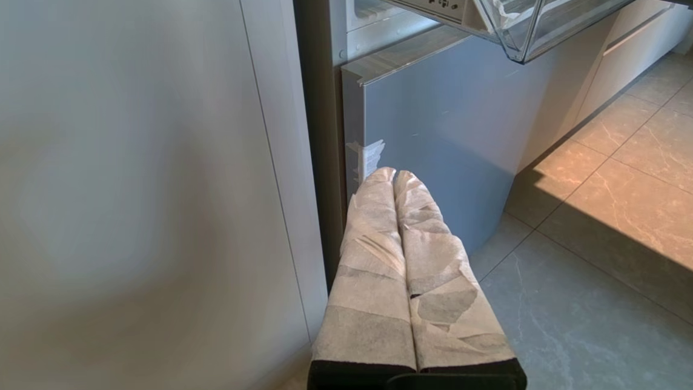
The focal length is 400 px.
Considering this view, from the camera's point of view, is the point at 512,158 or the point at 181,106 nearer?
the point at 181,106

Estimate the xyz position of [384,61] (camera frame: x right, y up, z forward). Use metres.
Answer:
(0.051, 0.185, 0.557)

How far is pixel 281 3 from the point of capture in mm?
463

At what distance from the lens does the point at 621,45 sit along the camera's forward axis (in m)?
1.454

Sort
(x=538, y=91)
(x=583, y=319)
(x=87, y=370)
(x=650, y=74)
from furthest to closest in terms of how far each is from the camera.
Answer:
(x=650, y=74) → (x=583, y=319) → (x=538, y=91) → (x=87, y=370)

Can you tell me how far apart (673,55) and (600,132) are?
39.35 inches

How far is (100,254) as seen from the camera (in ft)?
1.554

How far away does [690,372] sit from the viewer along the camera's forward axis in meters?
1.001

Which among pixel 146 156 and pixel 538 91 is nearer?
pixel 146 156

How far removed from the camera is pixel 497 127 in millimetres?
868

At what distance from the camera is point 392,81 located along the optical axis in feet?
1.783

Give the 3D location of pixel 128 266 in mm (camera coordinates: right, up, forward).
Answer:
(-276, -90, 508)

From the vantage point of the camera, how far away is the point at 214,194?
0.543m

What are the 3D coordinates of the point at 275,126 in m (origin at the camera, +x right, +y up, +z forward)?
(-0.099, 0.094, 0.554)

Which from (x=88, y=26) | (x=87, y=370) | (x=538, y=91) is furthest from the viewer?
(x=538, y=91)

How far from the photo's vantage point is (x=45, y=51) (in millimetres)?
338

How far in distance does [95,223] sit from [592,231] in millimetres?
1428

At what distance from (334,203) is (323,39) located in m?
0.299

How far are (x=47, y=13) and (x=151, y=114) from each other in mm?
122

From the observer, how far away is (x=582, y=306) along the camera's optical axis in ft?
3.739

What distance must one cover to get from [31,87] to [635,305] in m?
1.425

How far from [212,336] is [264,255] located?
0.575 ft

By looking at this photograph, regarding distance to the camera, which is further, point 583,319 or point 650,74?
point 650,74
